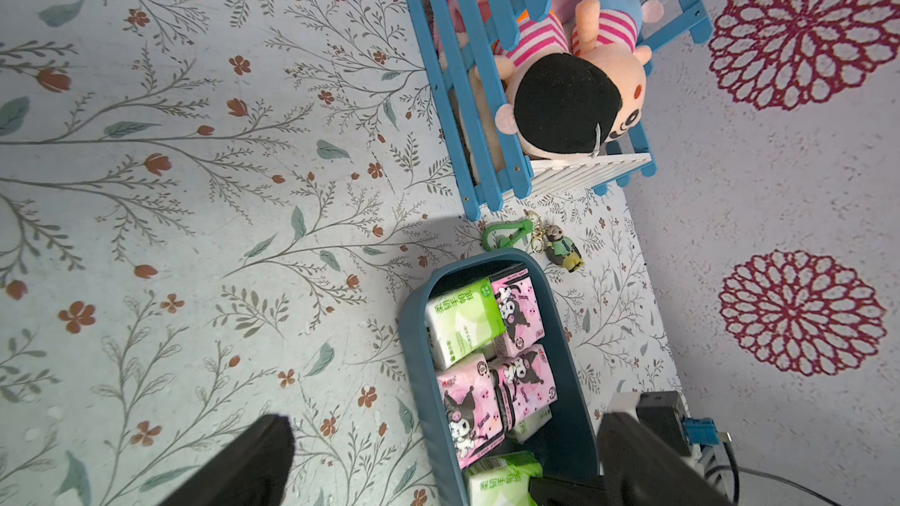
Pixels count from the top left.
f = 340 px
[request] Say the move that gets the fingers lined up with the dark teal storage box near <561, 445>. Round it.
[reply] 12cm to the right; 28cm down
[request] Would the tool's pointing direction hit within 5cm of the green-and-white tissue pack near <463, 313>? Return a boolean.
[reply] false
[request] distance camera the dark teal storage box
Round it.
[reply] roughly 38cm
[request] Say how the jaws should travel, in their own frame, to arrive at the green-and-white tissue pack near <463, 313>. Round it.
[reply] 1cm to the right; 10cm down; 18cm forward
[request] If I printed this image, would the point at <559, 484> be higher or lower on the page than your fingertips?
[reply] lower
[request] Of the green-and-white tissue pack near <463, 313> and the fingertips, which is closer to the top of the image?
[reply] the green-and-white tissue pack near <463, 313>
